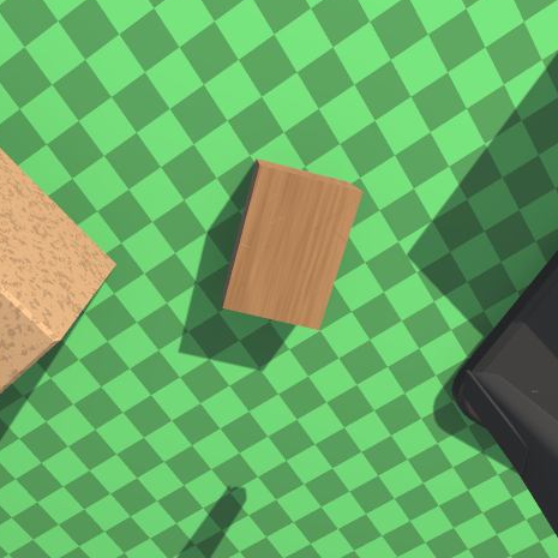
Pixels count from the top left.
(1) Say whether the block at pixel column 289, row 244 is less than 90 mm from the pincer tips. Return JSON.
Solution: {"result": true}
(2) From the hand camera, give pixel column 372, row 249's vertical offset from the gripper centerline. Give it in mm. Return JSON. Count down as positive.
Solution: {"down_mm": -8}
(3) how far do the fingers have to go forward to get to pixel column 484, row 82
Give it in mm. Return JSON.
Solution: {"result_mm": 64}
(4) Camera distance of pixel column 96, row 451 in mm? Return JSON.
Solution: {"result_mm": 183}
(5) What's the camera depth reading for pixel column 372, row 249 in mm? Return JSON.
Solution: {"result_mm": 163}
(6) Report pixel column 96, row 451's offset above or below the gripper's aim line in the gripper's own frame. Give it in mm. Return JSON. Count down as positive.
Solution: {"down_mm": 63}
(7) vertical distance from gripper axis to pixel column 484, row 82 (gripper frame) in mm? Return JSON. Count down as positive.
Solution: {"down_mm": -55}
